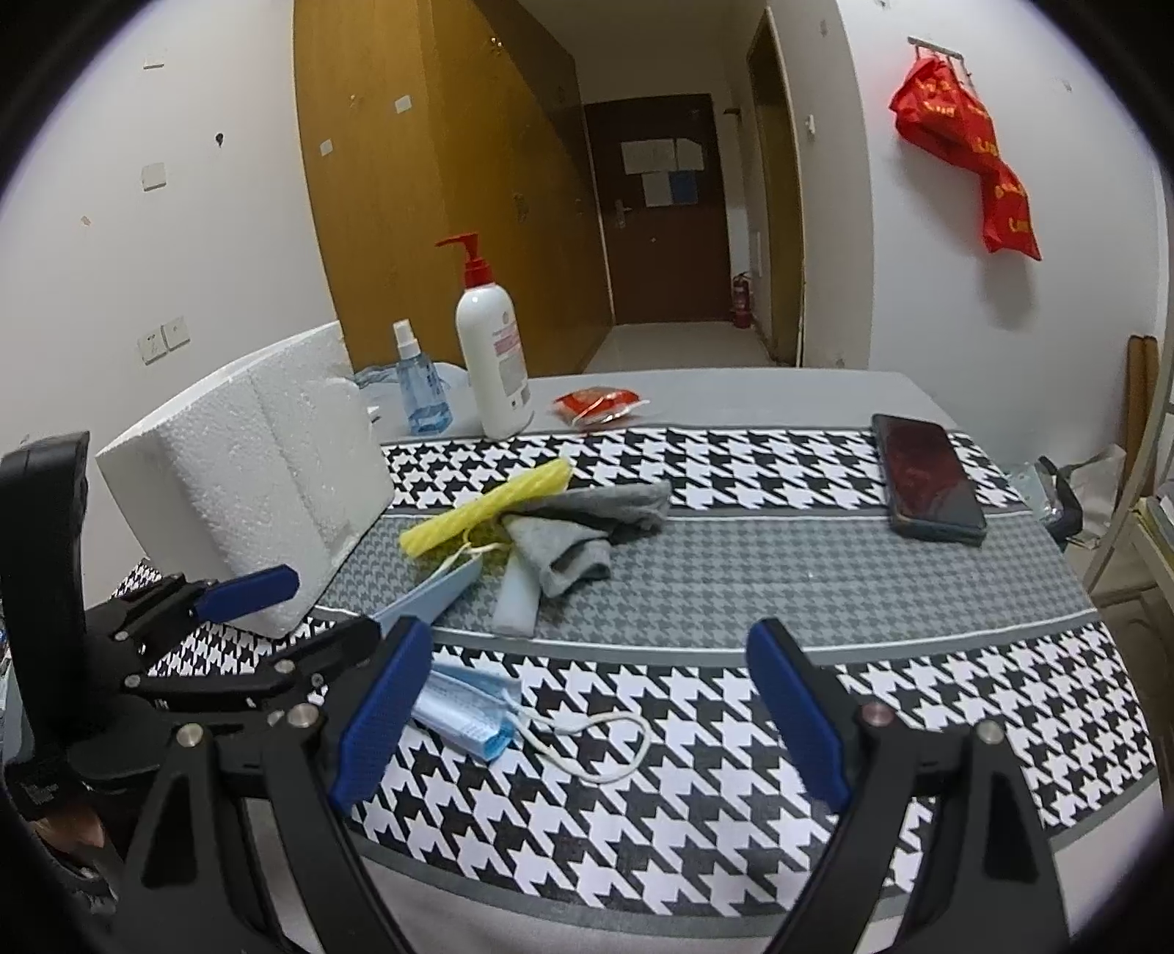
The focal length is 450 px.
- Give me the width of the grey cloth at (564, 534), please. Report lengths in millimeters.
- 46 mm
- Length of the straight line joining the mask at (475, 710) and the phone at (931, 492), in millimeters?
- 312 mm
